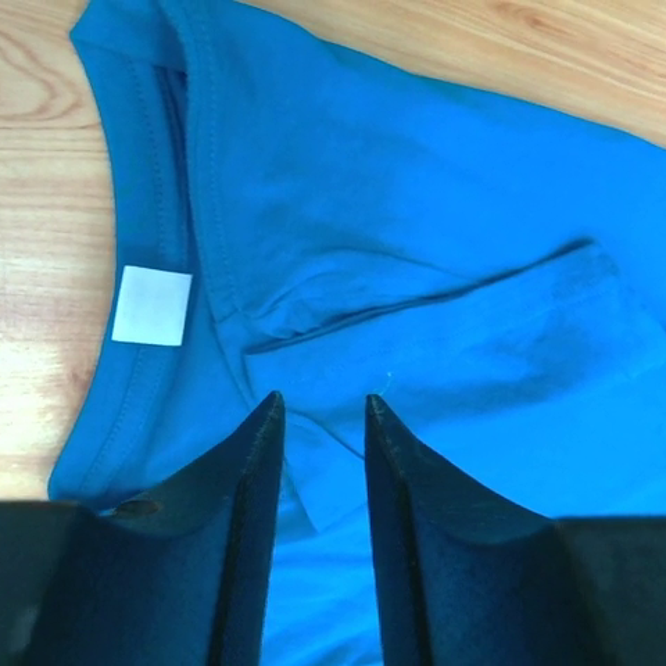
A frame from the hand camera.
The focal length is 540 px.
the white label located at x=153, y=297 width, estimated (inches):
0.9
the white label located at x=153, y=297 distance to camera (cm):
18.1
